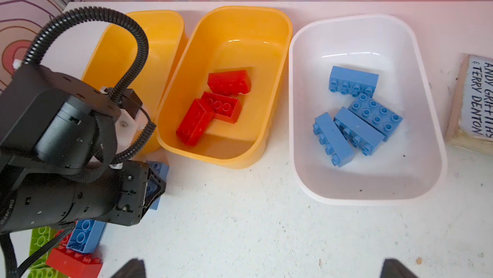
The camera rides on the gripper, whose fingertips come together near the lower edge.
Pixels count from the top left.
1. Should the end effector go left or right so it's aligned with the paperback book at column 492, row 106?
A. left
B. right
B
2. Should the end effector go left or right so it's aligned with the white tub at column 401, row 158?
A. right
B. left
A
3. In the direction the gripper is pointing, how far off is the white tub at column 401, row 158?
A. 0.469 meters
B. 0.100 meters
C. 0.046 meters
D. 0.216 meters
D
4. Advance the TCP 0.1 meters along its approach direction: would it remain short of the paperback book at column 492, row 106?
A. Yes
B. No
A
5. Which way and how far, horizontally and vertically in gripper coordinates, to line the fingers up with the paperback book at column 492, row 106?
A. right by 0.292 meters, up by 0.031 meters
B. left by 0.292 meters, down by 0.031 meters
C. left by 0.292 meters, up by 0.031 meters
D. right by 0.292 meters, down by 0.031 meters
D
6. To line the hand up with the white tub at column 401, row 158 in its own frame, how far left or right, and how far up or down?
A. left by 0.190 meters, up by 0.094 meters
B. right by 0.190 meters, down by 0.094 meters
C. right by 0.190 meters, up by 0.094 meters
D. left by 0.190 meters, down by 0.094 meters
B
